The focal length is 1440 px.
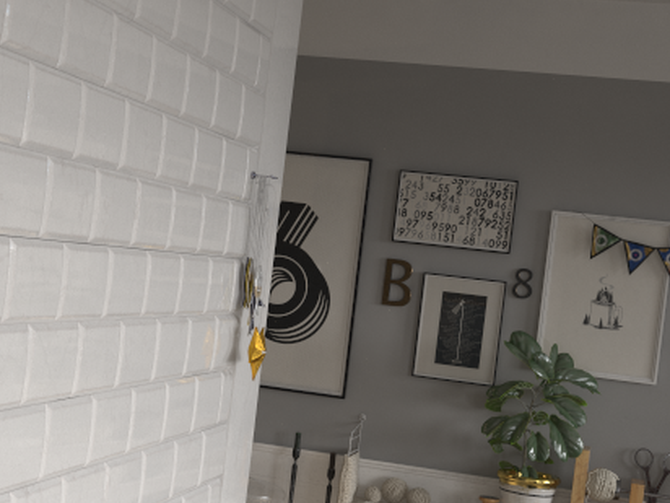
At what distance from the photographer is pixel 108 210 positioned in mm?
2248

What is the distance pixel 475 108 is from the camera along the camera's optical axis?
7327mm

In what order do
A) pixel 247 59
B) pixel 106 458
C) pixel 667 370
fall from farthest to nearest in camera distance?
pixel 667 370 > pixel 247 59 > pixel 106 458

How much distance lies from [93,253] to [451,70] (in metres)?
5.32

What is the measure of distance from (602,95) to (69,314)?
5418 millimetres

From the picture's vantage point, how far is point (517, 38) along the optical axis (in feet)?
23.9

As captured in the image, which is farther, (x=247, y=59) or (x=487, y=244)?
(x=487, y=244)

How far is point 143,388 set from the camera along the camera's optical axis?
254cm

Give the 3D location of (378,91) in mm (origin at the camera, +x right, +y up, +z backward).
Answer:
(215, 814, -7429)

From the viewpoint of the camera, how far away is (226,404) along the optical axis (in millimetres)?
3091

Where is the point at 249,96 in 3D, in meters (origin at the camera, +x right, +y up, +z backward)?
(-0.18, 0.32, -3.00)

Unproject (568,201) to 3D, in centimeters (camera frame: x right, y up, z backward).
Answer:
(114, 25, -723)

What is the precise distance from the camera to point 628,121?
283 inches

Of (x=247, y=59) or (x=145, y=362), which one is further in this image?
(x=247, y=59)

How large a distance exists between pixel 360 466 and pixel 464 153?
167 centimetres

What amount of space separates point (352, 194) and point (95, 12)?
5319 millimetres

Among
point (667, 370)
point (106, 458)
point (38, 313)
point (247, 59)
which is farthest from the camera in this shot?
point (667, 370)

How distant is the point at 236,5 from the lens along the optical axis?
2.83 metres

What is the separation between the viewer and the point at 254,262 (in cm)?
319

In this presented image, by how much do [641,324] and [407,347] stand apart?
1148 mm

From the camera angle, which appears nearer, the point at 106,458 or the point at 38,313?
the point at 38,313

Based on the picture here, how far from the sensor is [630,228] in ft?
23.4

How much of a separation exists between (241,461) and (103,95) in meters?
1.31
